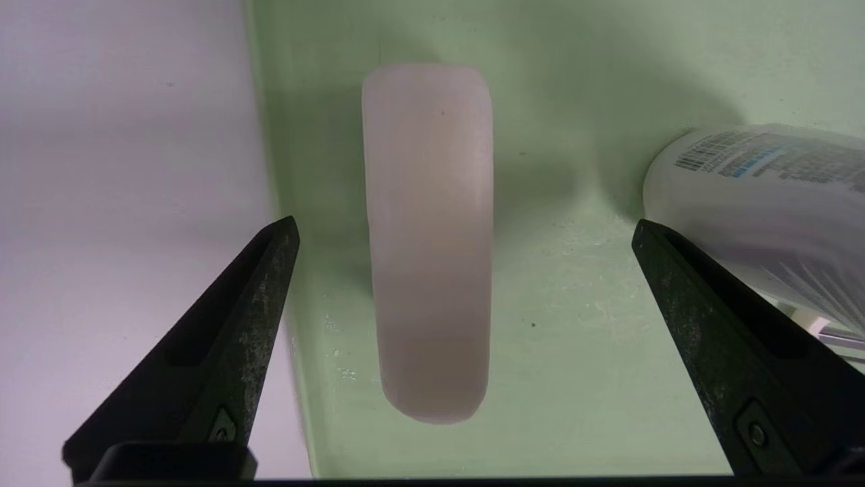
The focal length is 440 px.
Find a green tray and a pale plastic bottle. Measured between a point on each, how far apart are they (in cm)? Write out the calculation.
Green tray: at (613, 73), depth ≈ 14.2 cm
Pale plastic bottle: at (428, 105), depth ≈ 9.0 cm
Offset in the image plane ≈ 6.7 cm
Depth offset = 14.2 − 9.0 = 5.2 cm
Distance = √(offset in the image plane² + depth offset²) = √(6.7² + 5.2²) = 8.5 cm
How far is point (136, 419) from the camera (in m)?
0.063
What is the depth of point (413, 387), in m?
0.108
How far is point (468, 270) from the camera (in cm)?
9.9
